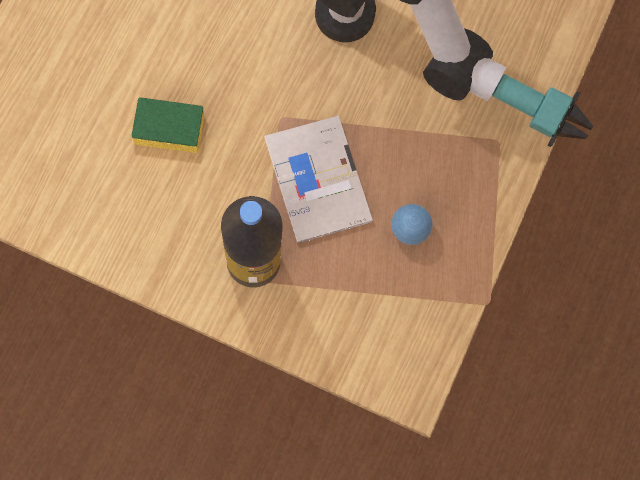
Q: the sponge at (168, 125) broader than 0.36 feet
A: no
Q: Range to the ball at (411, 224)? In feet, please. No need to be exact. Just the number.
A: 6
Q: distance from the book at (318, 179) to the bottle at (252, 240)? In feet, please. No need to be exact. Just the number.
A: 1
